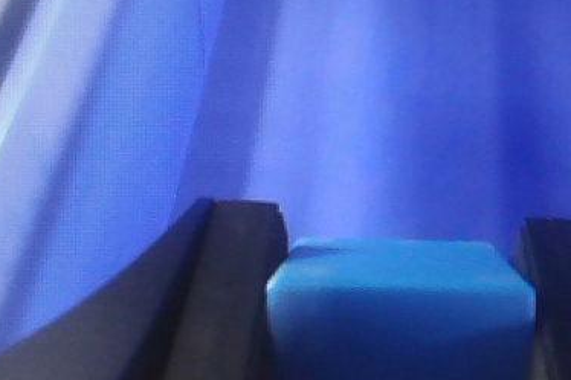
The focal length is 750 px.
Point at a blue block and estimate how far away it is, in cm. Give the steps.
Position in the image: (402, 334)
Opposite edges: (277, 370), (525, 372)
Apparent size = √((525 - 277)² + (372 - 370)²) = 248 px
True size ≈ 3.0 cm
Distance = focal length · true size / apparent size = 750 · 3.0 / 248 = 9.1 cm
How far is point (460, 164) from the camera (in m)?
0.410
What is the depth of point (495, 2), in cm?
48.4
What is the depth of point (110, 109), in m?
0.242
